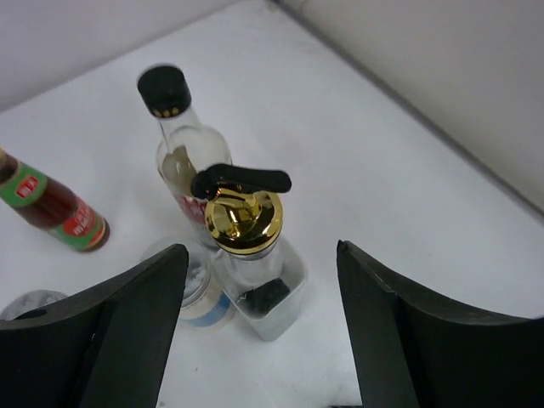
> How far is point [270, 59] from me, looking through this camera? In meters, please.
Around 0.576 meters.
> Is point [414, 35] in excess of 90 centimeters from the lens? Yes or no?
No.
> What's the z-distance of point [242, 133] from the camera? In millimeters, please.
Around 506 millimeters.
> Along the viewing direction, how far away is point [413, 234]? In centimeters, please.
Around 42.6 centimeters.
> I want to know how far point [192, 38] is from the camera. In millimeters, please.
Around 609 millimeters.
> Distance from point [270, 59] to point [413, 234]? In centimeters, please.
Around 37.3 centimeters.
